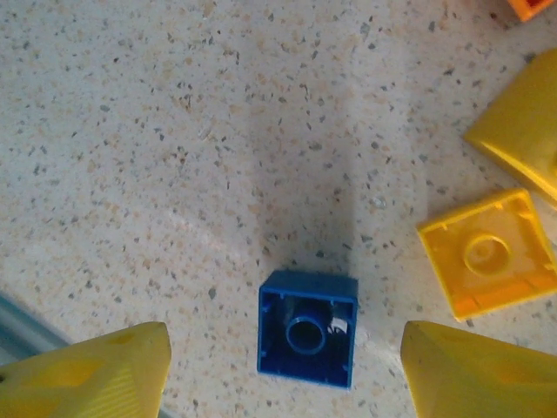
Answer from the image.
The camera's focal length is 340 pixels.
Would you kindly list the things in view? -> Toy bricks, yellow gripper fingers, a speckled surface, a blue-grey object at the edge
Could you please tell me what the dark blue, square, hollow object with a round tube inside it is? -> An upside-down toy building brick
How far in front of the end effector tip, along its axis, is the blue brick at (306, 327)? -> 2 cm
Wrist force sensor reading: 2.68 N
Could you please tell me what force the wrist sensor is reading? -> The wrist force sensor is reading 2.68 N.
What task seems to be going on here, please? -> Picking up toy bricks
